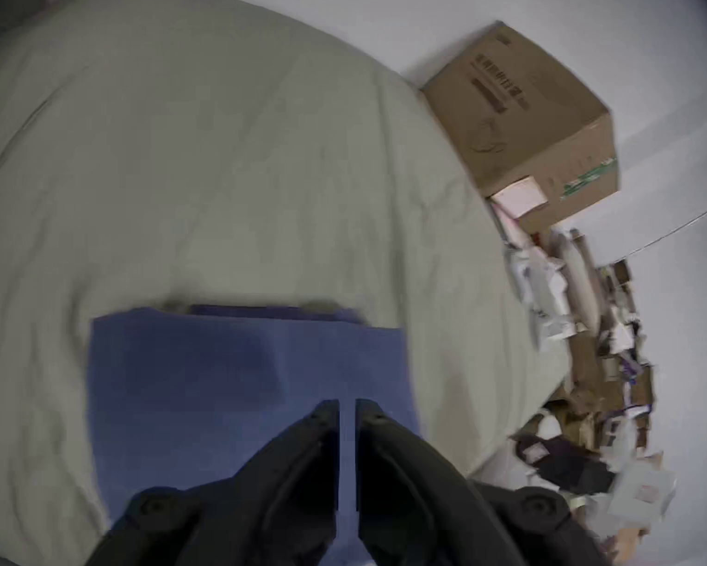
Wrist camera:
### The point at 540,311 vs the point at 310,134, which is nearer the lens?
point at 310,134

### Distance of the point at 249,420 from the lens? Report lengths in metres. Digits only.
0.147

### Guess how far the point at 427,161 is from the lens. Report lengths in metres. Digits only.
0.532

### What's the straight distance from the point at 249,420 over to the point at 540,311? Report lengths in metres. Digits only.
0.757

